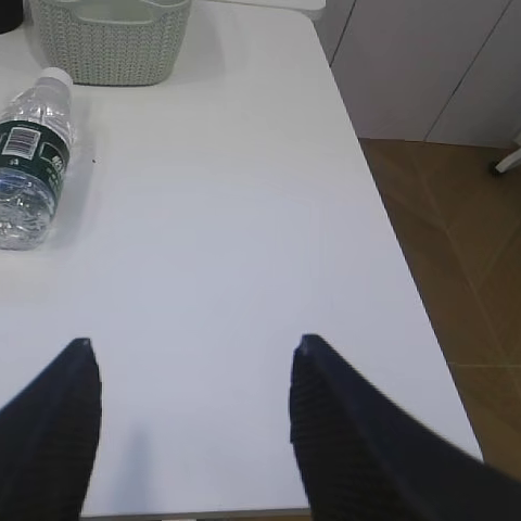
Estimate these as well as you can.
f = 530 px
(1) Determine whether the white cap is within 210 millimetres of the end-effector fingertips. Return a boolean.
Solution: false
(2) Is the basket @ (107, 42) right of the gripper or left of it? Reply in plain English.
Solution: To center on the basket, the arm must translate left.
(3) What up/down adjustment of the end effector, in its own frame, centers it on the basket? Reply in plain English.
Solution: The end-effector-frame vertical offset from the gripper line to the basket comes out to 35 millimetres up.
